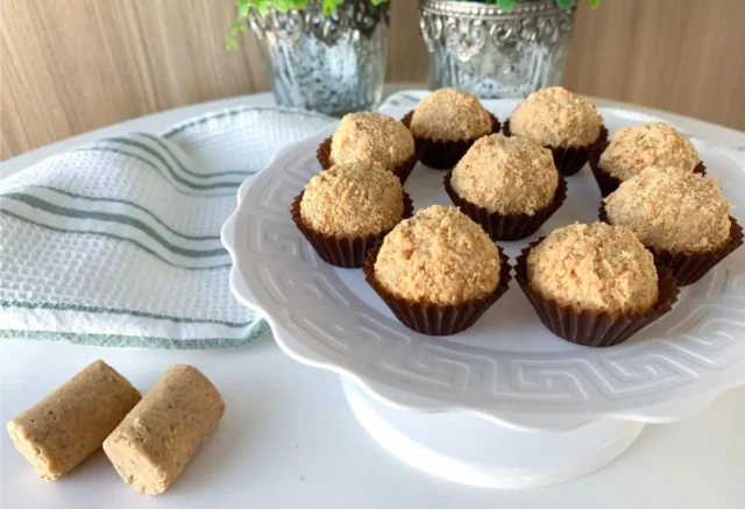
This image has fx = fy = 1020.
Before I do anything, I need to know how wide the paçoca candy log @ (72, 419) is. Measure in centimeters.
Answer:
2.1 cm
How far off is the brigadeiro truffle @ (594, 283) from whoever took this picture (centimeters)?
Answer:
27.9 cm
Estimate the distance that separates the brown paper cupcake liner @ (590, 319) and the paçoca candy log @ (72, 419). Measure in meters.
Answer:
0.148 m
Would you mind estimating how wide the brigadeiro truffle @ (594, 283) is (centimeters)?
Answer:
4.4 cm
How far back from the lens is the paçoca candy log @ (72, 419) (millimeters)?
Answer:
291 mm
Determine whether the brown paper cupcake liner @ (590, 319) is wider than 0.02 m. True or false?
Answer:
True
